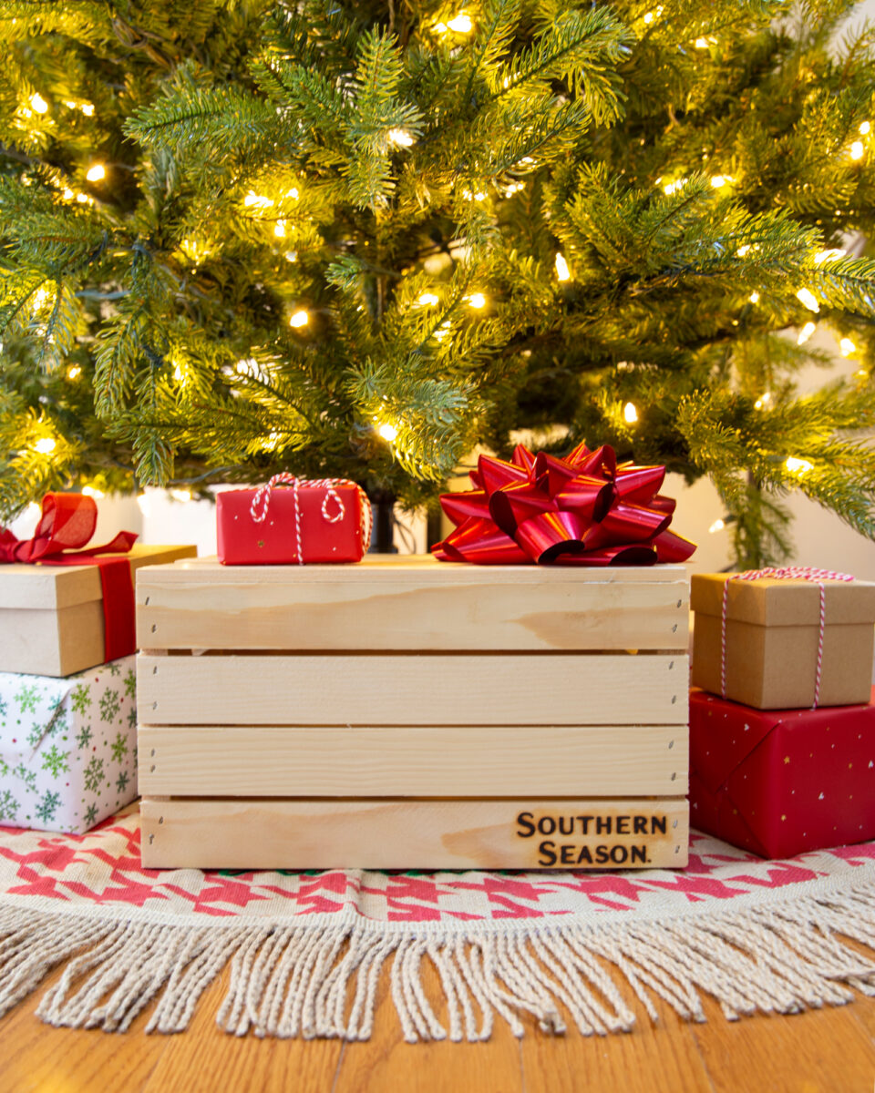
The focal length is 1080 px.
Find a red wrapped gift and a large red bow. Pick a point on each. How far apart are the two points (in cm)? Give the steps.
Red wrapped gift: pixel (293, 523), depth ≈ 82.0 cm
Large red bow: pixel (561, 512), depth ≈ 81.9 cm
Difference in the image plane ≈ 20.3 cm
Depth difference = 82.0 − 81.9 = 0.1 cm
Straight-line distance = √(difference in the image plane² + depth difference²) = √(20.3² + 0.1²) = 20.3 cm
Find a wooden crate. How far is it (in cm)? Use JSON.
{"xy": [412, 715], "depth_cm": 81.6}
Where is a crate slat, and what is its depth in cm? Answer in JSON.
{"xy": [414, 688], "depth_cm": 81.5}
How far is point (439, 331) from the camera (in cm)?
87.2
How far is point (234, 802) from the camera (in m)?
0.82
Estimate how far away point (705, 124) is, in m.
1.04
